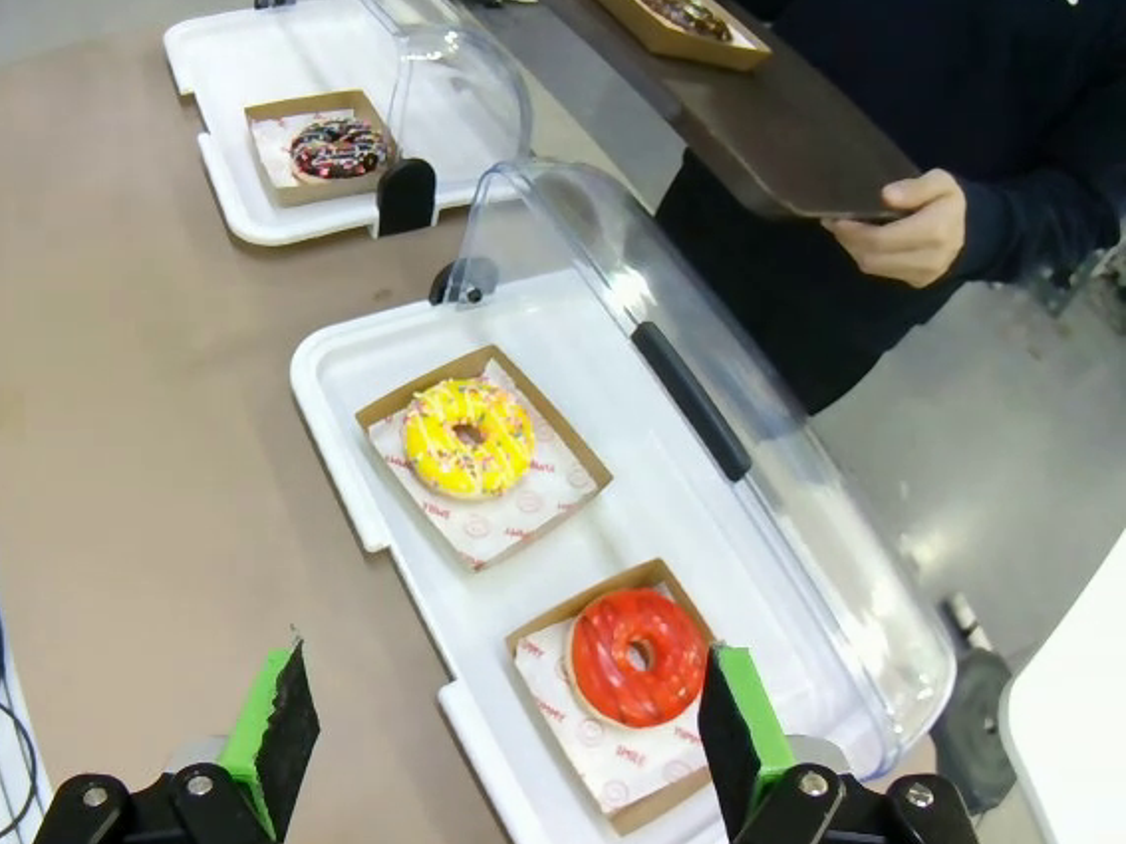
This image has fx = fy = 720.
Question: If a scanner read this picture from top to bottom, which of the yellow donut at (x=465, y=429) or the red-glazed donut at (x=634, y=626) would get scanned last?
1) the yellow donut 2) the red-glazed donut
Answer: 2)

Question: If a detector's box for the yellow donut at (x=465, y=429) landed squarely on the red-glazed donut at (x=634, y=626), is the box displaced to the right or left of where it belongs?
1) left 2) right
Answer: 2)

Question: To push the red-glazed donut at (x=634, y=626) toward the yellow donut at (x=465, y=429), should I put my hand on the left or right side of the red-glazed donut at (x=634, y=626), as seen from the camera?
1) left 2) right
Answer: 2)

